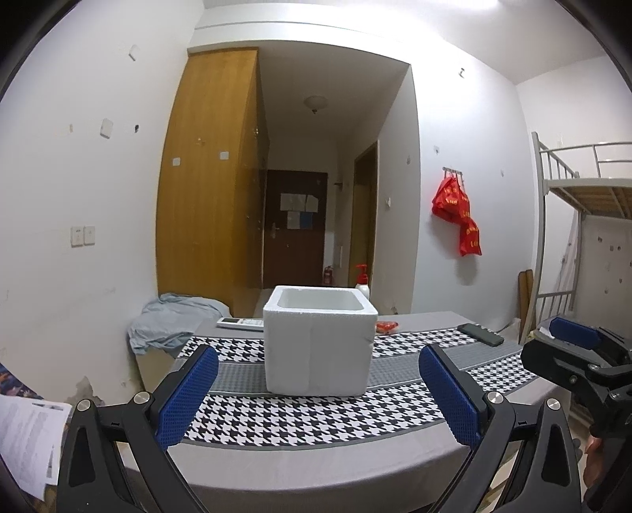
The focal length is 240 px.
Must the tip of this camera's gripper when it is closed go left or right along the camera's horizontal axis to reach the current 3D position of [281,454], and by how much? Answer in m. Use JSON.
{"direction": "left", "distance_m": 0.048}

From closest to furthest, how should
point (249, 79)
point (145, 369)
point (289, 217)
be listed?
point (145, 369), point (249, 79), point (289, 217)

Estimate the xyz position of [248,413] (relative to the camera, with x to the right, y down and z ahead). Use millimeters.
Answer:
(-111, 223, 333)

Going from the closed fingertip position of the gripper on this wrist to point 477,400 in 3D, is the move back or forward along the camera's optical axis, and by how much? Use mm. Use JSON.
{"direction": "back", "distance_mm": 68}

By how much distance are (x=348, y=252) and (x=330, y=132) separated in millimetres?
1912

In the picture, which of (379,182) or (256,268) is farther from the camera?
(256,268)

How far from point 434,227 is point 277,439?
67.12 inches

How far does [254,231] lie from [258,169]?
0.751 meters

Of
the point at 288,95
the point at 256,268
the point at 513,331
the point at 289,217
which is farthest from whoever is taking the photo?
the point at 289,217

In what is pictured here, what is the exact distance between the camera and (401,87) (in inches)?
62.45

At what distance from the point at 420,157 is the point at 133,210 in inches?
76.30

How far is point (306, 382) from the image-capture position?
0.383 m

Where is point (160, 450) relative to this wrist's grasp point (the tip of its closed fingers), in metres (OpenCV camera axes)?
(-0.043, 0.013, -0.088)

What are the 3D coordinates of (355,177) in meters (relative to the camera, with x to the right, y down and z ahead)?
(0.497, -1.275, 2.992)

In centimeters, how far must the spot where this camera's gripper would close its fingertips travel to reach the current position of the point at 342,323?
24.2

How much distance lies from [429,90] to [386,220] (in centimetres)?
128.6

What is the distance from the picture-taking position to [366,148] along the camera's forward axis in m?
2.550

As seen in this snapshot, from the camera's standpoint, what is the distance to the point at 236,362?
0.491 meters

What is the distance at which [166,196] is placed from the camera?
4.576ft

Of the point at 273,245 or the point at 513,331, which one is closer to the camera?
the point at 513,331

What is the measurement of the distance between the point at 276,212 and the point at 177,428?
412.6cm

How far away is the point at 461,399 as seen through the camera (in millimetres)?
68

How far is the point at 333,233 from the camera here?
4.182 m

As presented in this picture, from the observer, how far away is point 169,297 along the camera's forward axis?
1.471 meters

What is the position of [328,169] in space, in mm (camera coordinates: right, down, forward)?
(185, -1831, 3965)

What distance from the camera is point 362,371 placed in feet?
1.264
